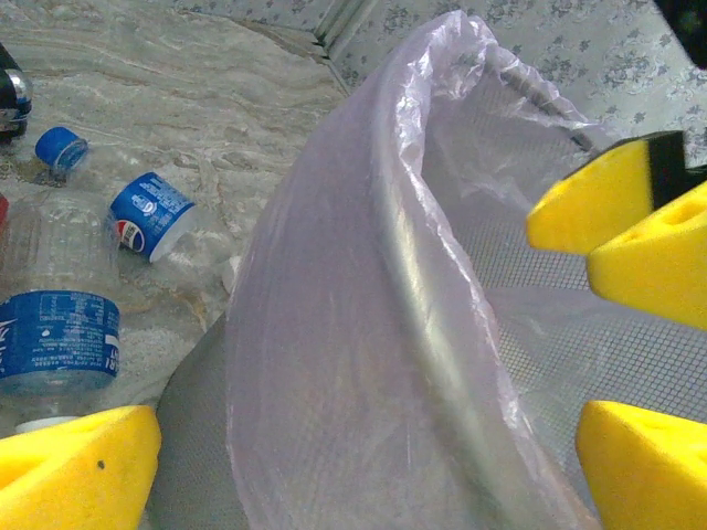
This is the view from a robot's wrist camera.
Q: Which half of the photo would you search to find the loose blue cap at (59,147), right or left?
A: Left
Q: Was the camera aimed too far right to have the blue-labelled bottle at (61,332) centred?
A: Yes
